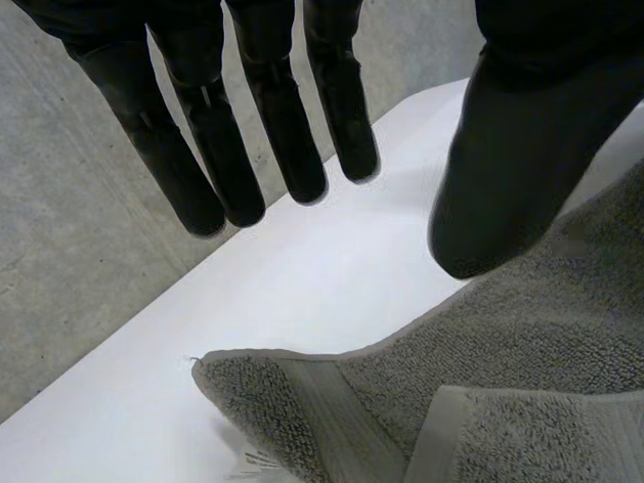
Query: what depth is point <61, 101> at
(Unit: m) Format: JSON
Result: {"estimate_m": 0.493}
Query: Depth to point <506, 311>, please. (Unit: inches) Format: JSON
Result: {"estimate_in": 9.4}
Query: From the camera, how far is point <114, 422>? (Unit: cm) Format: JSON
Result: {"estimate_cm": 36.6}
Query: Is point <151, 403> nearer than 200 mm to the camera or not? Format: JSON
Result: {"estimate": false}
